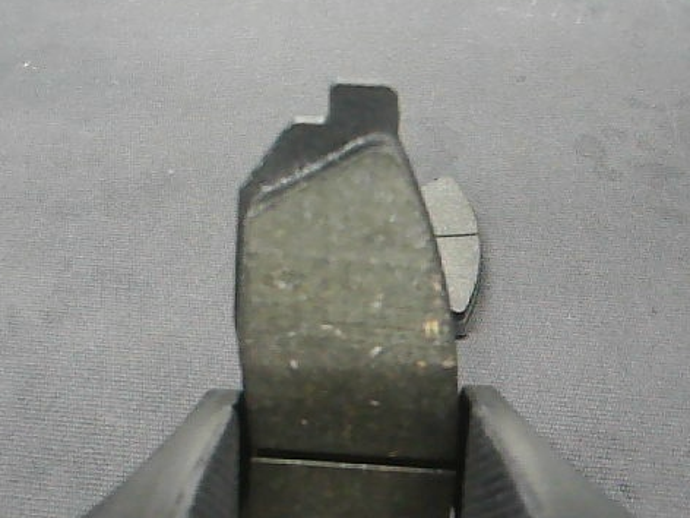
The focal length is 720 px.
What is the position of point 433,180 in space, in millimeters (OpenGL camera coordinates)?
(55, 49, -449)

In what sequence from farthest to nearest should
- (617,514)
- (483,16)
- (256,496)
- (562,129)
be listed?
1. (483,16)
2. (562,129)
3. (256,496)
4. (617,514)

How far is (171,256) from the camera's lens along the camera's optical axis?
435mm

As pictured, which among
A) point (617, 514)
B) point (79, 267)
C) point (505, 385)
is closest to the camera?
point (617, 514)

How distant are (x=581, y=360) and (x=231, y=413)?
301 millimetres

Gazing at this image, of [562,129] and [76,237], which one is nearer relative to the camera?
[76,237]

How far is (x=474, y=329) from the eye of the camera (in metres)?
0.391

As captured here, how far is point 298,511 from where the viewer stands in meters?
0.084

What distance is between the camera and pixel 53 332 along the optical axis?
0.405 metres

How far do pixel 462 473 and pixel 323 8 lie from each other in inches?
21.67

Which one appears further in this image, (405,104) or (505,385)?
(405,104)

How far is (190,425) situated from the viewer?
10.7 centimetres

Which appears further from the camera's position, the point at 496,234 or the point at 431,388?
the point at 496,234

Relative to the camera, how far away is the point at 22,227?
458mm

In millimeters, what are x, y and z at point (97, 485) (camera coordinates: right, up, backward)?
(-117, -108, -346)

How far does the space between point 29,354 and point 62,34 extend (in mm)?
315

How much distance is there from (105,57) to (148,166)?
0.139 m

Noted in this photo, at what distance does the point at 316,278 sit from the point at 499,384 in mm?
277

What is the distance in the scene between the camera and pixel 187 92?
539 mm

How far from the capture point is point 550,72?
1.754 feet

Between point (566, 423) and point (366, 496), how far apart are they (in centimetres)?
28.0

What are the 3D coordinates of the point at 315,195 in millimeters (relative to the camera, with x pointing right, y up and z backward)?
(-5, 10, -116)

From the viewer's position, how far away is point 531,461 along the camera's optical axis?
9.3cm
